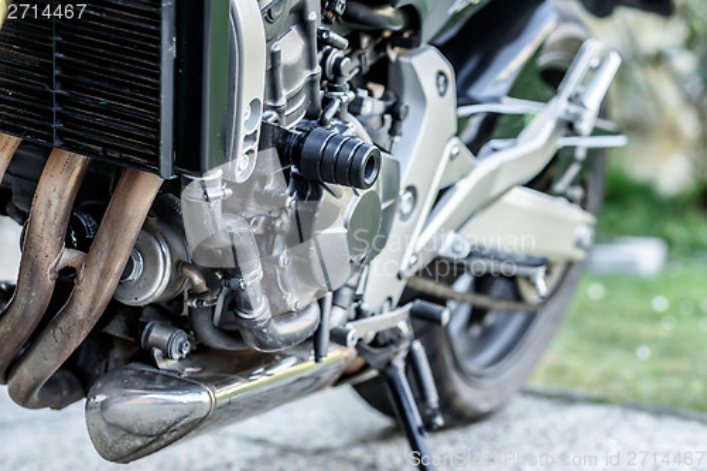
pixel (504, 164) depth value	195 centimetres
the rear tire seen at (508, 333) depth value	242 centimetres
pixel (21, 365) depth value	160 centimetres
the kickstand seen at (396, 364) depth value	193 centimetres
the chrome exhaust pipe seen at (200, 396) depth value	160 centimetres
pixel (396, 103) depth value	176 centimetres
